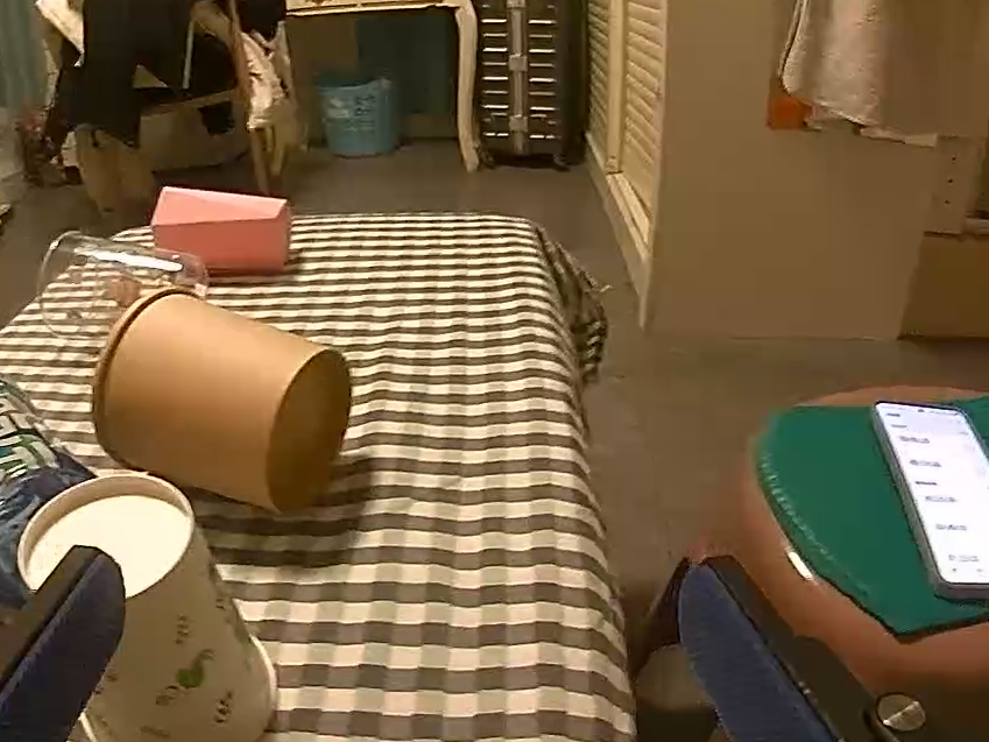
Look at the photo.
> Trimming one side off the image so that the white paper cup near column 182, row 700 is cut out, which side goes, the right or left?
left
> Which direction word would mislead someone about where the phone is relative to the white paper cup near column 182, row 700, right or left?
left
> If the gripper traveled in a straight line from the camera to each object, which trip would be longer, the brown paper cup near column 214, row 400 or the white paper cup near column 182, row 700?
the brown paper cup
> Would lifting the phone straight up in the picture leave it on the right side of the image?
yes
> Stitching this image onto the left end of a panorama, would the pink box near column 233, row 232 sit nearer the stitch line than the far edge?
no
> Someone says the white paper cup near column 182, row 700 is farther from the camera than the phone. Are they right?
no
